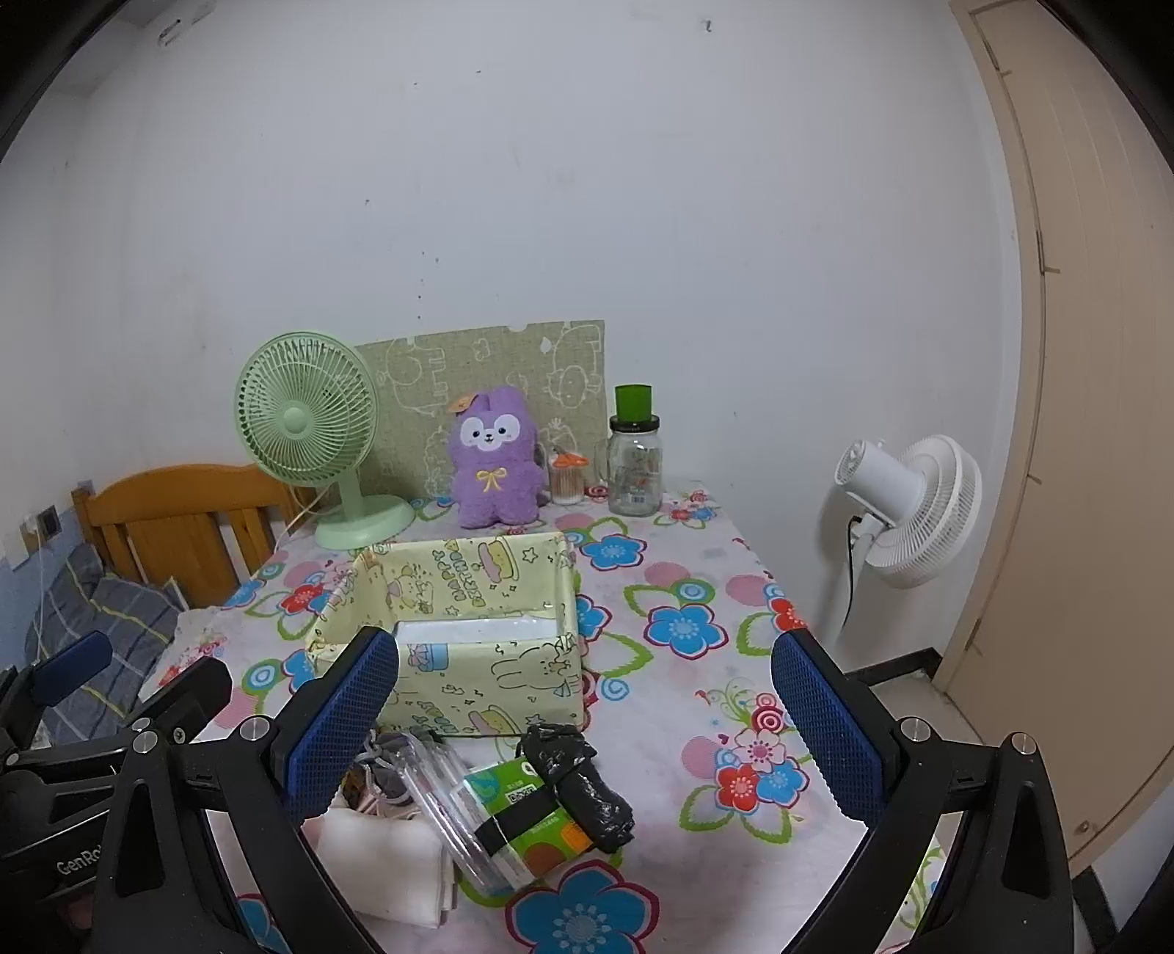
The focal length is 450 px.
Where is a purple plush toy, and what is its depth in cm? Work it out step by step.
Pixel: (495, 458)
Edge pixels: (451, 459), (536, 454)
Span in the image = sqrt((536 - 451)^2 + (459 - 454)^2) = 85 px
Actual span ≈ 12.8 cm
Distance = focal length * actual span / span in the image = 450 * 12.8 / 85 = 67.8 cm
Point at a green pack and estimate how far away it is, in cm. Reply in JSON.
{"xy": [531, 812], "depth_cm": 21.0}
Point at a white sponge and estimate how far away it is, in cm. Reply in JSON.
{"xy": [386, 859], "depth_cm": 18.3}
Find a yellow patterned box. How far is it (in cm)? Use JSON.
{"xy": [456, 630], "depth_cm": 41.4}
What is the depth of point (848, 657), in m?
1.03
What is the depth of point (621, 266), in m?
0.65
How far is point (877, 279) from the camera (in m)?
0.66
